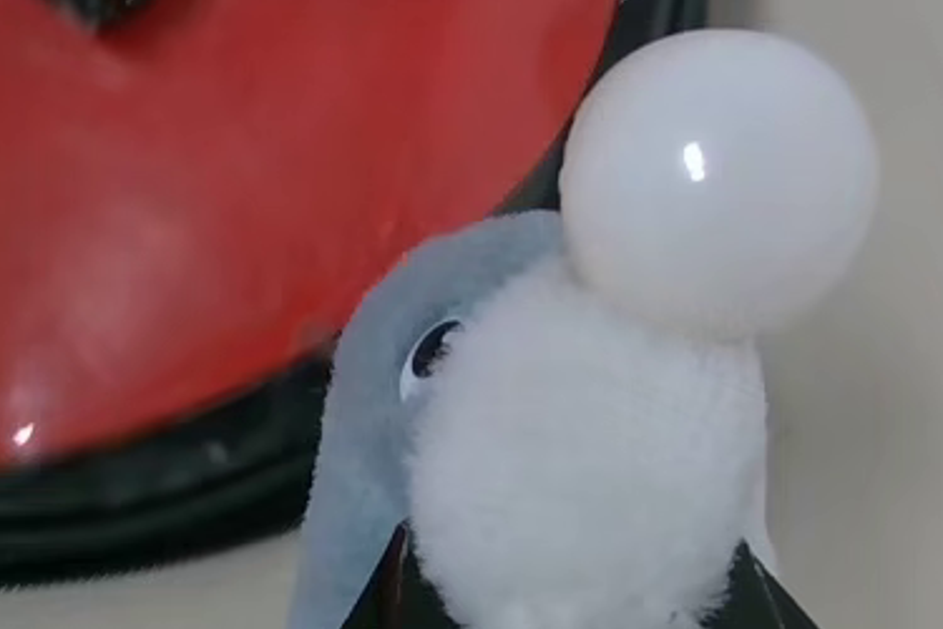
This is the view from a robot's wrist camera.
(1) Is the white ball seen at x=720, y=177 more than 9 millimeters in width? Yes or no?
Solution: yes
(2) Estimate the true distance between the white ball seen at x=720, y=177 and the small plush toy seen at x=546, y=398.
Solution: That's roughly 1.8 centimeters.
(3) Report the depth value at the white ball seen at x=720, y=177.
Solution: 6.4 centimeters, roughly.
